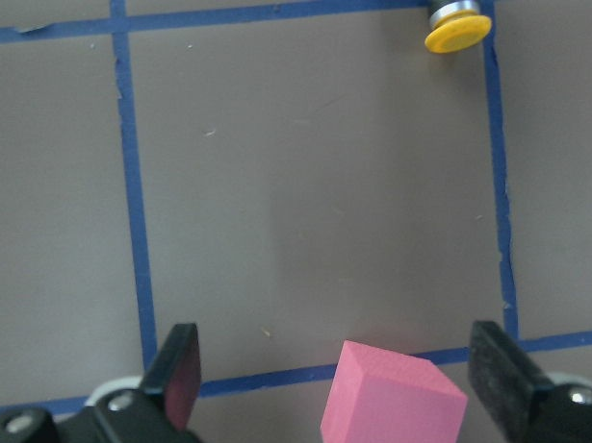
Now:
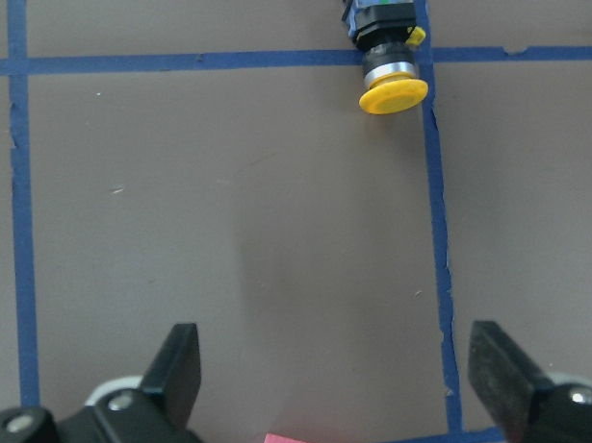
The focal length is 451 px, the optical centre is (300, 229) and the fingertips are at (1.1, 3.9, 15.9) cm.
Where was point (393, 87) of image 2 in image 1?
[458, 25]
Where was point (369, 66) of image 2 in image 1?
[434, 6]
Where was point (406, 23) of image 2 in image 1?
out of view
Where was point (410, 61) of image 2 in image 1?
[474, 1]
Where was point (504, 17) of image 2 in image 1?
out of view
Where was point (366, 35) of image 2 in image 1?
out of view
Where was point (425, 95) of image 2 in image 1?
[488, 31]
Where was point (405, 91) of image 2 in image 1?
[470, 28]
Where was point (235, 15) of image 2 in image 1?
out of view
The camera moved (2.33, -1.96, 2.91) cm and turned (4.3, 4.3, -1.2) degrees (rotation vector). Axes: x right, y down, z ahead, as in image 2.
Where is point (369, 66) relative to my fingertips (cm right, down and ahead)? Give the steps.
Match in image 1: (434, 6)
Lens distortion: small
Without the rotation = (434, 6) rotated by (-4.3, -4.3, 1.2) degrees = (398, 53)
Parallax in x = 398 - 369 = 29 px
Pixels from centre = 398 - 300 = 98 px
Depth = (focal length × move right - pixels from centre × move ahead) / parallax = (451 × 2.33 - 98 × 2.91) / 29 = (1050.83 - 285.18) / 29 = 765.65 / 29 = 26.4 cm
Right of the camera = (x - centre x) × depth / focal length = (369 - 300) × 26.4 / 451 = 4.0 cm
Down from the camera = (y - centre y) × depth / focal length = (66 - 229) × 26.4 / 451 = -9.5 cm
From the fingertips = (right, down, depth) - fingertips = (4.0, -9.5, 26.4) - (1.1, 3.9, 15.9) = (2.9, -13.4, 10.5) cm
Would closing now pinch that exact spot? no
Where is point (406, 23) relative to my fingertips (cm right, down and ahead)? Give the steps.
Match in image 1: out of view, so can't triangulate
Depth ≈ 25.2 cm
Right of the camera = (x - centre x) × depth / focal length = (406 - 300) × 25.2 / 451 = 5.9 cm
Down from the camera = (y - centre y) × depth / focal length = (23 - 229) × 25.2 / 451 = -11.5 cm
From the fingertips = (right, down, depth) - fingertips = (5.9, -11.5, 25.2) - (1.1, 3.9, 15.9) = (4.8, -15.4, 9.3) cm
Would closing now pinch that exact spot? no
